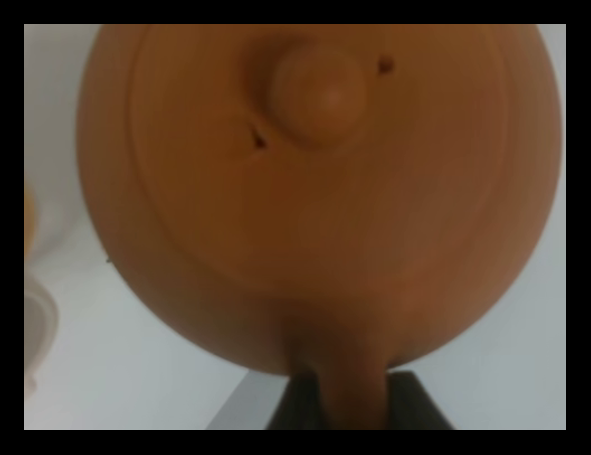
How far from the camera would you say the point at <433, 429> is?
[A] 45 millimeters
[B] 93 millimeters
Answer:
[B]
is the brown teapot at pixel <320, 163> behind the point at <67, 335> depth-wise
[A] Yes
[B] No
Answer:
[B]
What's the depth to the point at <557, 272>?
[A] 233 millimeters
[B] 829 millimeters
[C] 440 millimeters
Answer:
[C]
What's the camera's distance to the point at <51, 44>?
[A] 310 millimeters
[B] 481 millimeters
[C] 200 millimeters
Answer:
[C]
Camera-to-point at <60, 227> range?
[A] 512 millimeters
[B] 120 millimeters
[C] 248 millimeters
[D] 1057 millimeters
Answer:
[C]
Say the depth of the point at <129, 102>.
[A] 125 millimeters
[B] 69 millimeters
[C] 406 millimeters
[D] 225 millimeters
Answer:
[A]
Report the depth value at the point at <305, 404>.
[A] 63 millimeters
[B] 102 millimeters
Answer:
[B]
